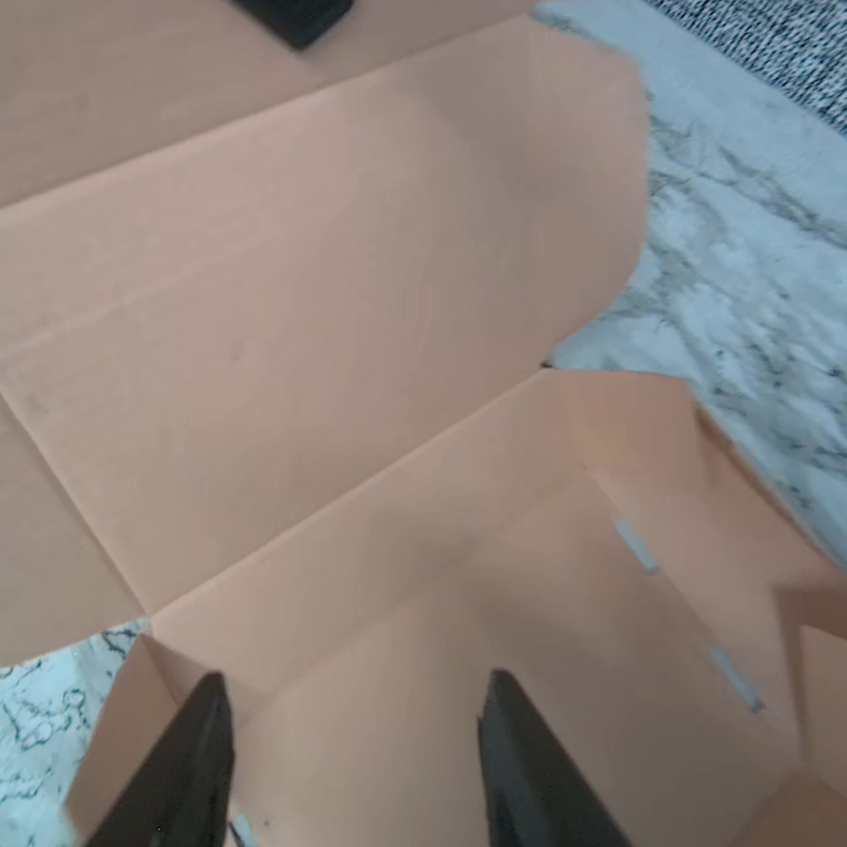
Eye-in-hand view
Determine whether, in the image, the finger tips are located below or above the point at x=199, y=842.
above

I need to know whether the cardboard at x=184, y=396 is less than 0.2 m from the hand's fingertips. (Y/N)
Y

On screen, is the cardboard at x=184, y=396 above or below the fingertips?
above

